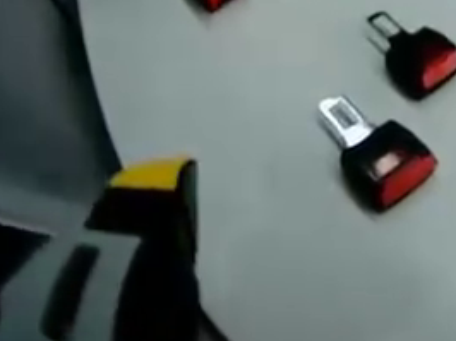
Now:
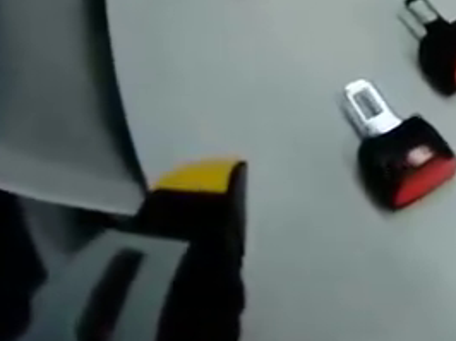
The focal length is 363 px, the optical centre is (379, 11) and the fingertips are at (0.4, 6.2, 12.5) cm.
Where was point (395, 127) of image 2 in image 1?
[370, 134]
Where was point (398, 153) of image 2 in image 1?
[377, 156]
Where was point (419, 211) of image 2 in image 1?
[404, 211]
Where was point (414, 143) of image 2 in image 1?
[391, 147]
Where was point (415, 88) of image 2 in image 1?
[387, 97]
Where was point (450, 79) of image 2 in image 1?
[417, 85]
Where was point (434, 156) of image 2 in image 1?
[411, 155]
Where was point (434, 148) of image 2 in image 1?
[410, 150]
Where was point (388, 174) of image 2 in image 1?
[371, 178]
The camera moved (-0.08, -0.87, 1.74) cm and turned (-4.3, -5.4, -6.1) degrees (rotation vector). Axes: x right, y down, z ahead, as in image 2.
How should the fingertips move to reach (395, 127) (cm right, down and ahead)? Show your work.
Match in image 1: (370, 134)
Lens distortion: small
Corrected for the turn = (370, 134) rotated by (4.3, 5.4, 6.1) degrees = (393, 105)
Disparity in y = 105 − 127 = -22 px
Pixels from centre = 105 − 11 = 94 px
Depth = (focal length × move down − pixels from centre × move ahead) / disparity = (363 × (-0.87) − 94 × 1.74) / (-22) = (-315.81 − 163.56) / (-22) = -479.37 / (-22) = 21.8 cm
Right of the camera ≈ 1.0 cm
Down from the camera ≈ 7.2 cm
From the fingertips = (right, down, depth) − fingertips = (1.0, 7.2, 21.8) − (0.4, 6.2, 12.5) = (0.6, 1.0, 9.3) cm
Between the fingers? no
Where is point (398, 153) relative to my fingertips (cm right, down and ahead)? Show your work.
Match in image 1: (377, 156)
Lens distortion: small
Corrected for the turn = (377, 156) rotated by (4.3, 5.4, 6.1) degrees = (397, 126)
Disparity in y = 126 − 153 = -27 px
Pixels from centre = 126 − 11 = 115 px
Depth = (focal length × move down − pixels from centre × move ahead) / disparity = (363 × (-0.87) − 115 × 1.74) / (-27) = (-315.81 − 200.1) / (-27) = -515.91 / (-27) = 19.1 cm
Right of the camera ≈ 1.1 cm
Down from the camera ≈ 7.9 cm
From the fingertips = (right, down, depth) − fingertips = (1.1, 7.9, 19.1) − (0.4, 6.2, 12.5) = (0.7, 1.7, 6.6) cm
Between the fingers? no
